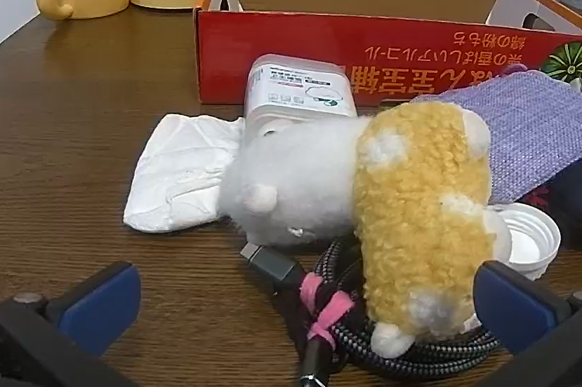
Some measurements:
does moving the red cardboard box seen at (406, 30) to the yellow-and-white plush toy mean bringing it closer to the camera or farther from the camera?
Closer.
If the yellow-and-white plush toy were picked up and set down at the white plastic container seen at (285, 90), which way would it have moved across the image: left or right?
Left.
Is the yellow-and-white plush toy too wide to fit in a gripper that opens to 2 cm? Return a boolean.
True
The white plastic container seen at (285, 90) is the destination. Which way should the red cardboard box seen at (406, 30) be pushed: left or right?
Left.
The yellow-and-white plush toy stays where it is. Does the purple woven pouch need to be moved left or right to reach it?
Left.
